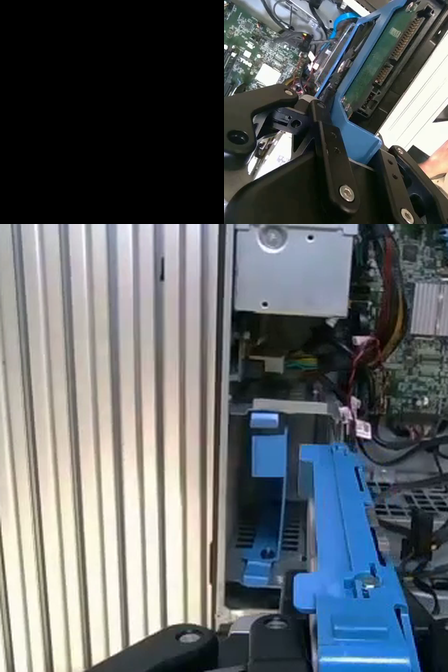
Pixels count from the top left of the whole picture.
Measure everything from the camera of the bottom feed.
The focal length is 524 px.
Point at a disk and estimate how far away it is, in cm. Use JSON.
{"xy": [348, 558], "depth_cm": 13.4}
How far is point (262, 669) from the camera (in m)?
0.09
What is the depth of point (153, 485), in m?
0.51
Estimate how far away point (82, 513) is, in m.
0.52
